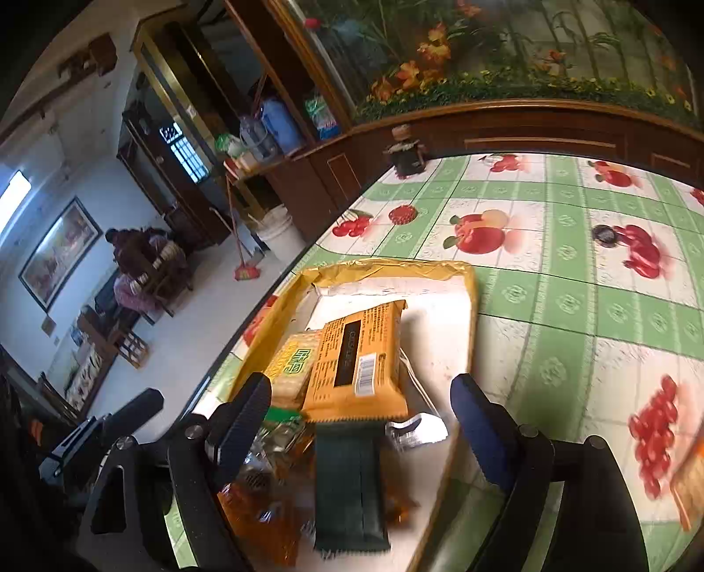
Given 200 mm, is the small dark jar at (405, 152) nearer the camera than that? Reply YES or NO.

NO.

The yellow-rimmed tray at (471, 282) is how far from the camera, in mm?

The yellow-rimmed tray at (471, 282) sits about 198 mm away.

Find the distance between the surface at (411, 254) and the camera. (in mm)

The surface at (411, 254) sits about 309 mm away.

